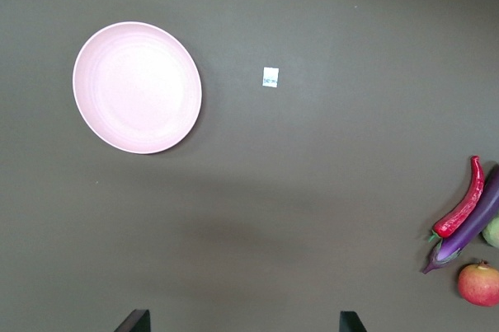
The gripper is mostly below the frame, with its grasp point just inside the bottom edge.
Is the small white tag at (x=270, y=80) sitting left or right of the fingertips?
Right.
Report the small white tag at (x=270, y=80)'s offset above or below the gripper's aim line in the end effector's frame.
Up 22.4 cm.
